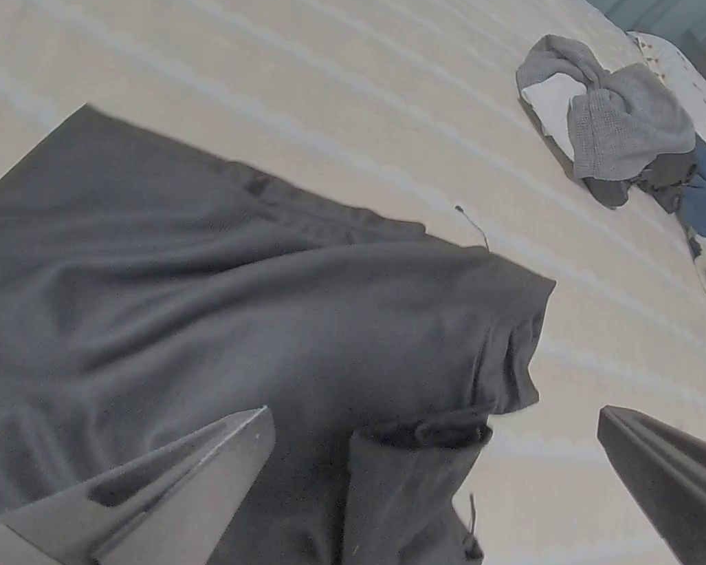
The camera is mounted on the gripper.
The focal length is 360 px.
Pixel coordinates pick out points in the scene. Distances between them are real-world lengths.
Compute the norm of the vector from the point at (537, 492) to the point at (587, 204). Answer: They're about 28.9cm apart.
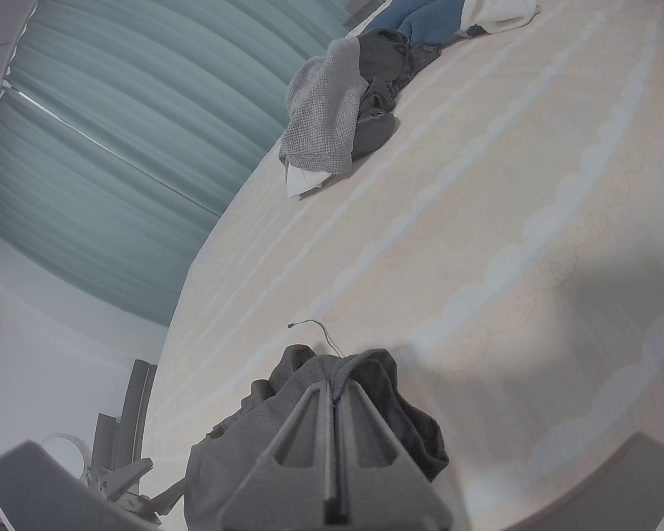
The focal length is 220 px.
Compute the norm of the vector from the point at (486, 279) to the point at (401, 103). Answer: They're about 26.6cm apart.
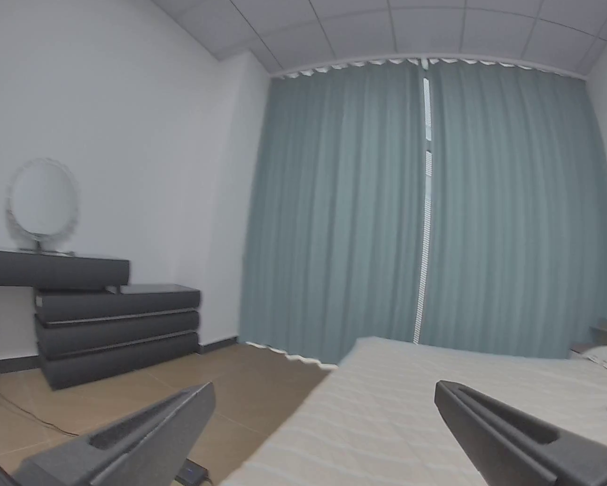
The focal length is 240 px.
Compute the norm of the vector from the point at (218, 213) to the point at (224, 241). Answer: They're about 26.0cm apart.
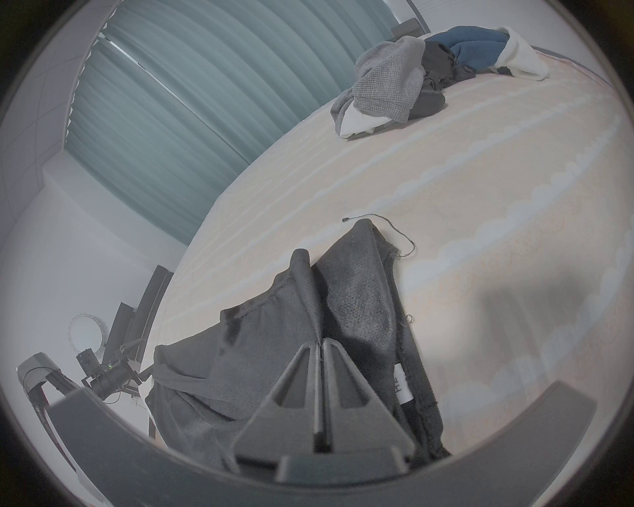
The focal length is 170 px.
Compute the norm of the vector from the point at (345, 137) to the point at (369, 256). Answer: They're about 27.0cm apart.
